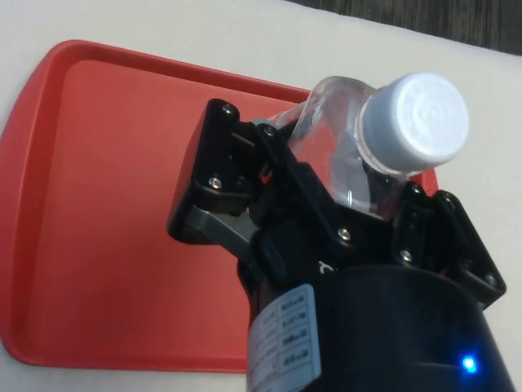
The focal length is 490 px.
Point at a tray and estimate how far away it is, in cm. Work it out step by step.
Pixel: (102, 291)
Edge pixels: (97, 367), (166, 59)
Span in the image = √((166 - 97)² + (367 - 59)²) = 316 px
Actual span ≈ 26.3 cm
Distance = focal length × actual span / span in the image = 490 × 26.3 / 316 = 40.8 cm
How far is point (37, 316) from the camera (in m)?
0.389
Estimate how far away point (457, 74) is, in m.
0.543
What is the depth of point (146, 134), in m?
0.432
